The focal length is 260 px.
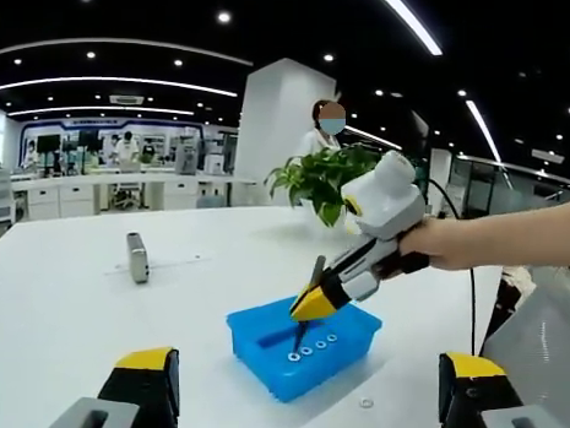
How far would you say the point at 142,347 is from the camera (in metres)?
0.27

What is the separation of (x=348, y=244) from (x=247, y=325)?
1.949 ft

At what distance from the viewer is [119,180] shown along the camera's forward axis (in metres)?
2.37

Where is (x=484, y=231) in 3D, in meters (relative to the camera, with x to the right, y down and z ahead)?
(0.193, 0.014, 0.196)

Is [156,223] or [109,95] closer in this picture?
[156,223]

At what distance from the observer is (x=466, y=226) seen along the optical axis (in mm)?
210

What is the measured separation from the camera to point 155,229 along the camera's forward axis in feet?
2.52

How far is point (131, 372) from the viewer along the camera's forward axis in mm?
72

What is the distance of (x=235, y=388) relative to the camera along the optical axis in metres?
0.23

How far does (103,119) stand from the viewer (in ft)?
14.89

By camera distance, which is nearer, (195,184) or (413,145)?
(413,145)

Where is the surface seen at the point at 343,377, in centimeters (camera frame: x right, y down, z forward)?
(6.7, 19.6, 26.1)

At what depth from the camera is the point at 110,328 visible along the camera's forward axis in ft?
0.94

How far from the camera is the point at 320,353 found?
302mm

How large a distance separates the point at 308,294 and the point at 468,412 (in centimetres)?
22.1

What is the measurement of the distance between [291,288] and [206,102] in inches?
220.40

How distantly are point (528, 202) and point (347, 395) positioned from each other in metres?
5.56

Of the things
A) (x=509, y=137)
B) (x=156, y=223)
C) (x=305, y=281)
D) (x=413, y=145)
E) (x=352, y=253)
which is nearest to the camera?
(x=352, y=253)

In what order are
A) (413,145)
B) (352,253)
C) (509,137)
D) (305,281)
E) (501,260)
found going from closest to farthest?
(501,260) < (352,253) < (305,281) < (413,145) < (509,137)

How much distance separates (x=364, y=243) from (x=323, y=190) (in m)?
0.53

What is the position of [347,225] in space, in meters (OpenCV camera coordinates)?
(0.272, 0.048, 1.104)

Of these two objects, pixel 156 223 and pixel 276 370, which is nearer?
pixel 276 370

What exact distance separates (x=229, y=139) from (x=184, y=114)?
127.0 cm
